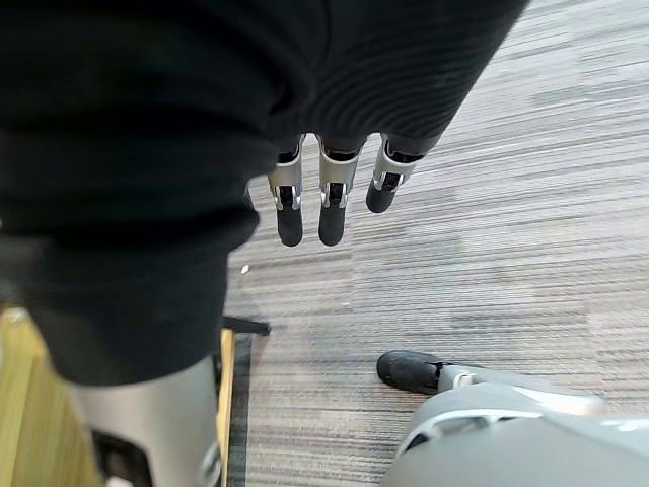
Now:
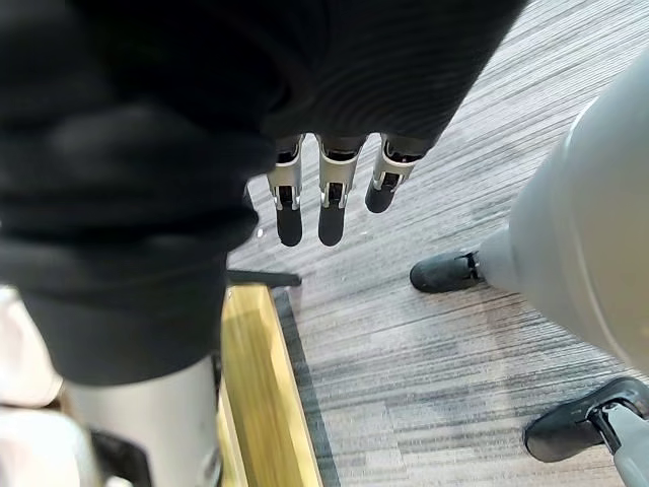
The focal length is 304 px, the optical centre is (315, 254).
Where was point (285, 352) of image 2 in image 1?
[228, 403]
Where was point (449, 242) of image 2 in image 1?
[423, 341]
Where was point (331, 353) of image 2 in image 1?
[275, 418]
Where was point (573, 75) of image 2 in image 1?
[572, 224]
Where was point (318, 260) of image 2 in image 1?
[293, 315]
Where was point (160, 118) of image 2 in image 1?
on the gripper
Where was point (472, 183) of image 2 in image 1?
[458, 291]
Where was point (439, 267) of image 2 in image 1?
[408, 365]
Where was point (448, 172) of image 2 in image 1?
[439, 274]
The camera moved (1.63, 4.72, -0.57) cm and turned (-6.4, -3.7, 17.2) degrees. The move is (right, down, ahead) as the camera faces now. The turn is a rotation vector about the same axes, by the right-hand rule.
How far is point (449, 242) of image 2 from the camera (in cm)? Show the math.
Match in image 1: (423, 341)
Lens distortion: small
Without the rotation = (423, 341) rotated by (6.4, 3.7, -17.2) degrees = (459, 269)
Shift in y = 269 - 242 = 27 px
Pixels from centre = 269 - 254 = 15 px
Depth = (focal length * move down - pixels from centre * move ahead) / shift = (304 * 4.72 - 15 * (-0.57)) / 27 = (1434.88 - (-8.55)) / 27 = 1443.43 / 27 = 53.5 cm
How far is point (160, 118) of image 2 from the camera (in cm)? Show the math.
Match in image 1: it moves with the camera, so can't triangulate
Depth ≈ 3.9 cm
